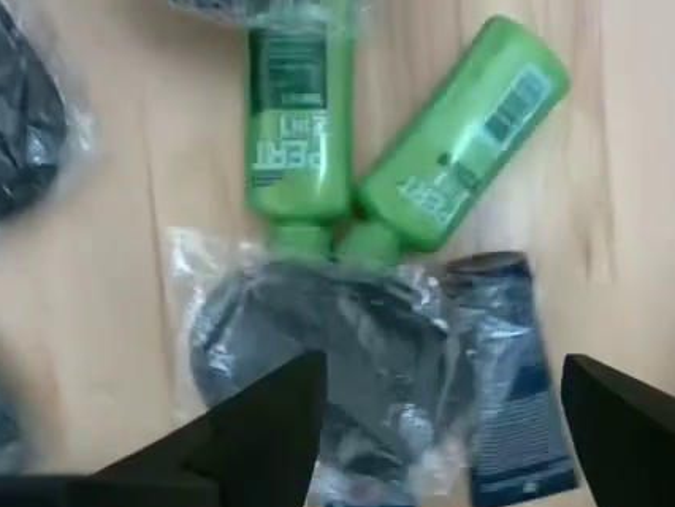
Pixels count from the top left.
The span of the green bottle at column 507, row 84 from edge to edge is 3.3 cm.
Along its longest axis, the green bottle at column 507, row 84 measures 9.5 cm.
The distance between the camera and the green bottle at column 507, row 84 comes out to 17.2 cm.
